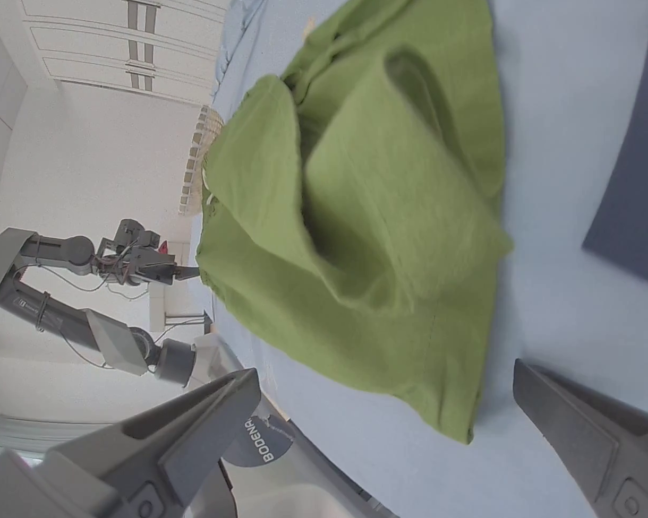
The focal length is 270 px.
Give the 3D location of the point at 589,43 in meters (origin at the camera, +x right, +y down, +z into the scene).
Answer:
(0.088, -0.075, 0.049)

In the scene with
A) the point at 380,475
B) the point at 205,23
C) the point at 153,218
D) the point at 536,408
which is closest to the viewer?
the point at 536,408

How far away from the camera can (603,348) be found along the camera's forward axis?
0.055 meters

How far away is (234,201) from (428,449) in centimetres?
24.9

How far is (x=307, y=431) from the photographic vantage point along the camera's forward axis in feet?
0.702

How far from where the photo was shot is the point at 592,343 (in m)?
0.058

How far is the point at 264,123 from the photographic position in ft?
0.751

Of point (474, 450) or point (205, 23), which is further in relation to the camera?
point (205, 23)

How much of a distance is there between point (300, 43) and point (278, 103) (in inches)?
5.93

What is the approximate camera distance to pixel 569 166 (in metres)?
0.064

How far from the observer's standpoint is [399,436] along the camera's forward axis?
0.418 feet

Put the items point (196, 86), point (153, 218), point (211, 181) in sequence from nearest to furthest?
point (211, 181) → point (196, 86) → point (153, 218)

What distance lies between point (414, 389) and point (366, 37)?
20.5 centimetres

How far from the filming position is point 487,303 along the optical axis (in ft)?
0.288

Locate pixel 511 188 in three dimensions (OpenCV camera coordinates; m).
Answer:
(0.067, -0.025, 0.083)

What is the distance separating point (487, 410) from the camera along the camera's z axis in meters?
0.088

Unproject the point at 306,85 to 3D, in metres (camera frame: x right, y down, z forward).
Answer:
(-0.019, -0.139, 0.200)

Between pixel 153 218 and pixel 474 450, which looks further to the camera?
pixel 153 218

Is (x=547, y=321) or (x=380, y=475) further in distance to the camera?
(x=380, y=475)

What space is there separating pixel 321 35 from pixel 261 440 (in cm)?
36.8

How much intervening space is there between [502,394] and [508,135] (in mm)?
100

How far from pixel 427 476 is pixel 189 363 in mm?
489

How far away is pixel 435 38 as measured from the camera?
9.8cm
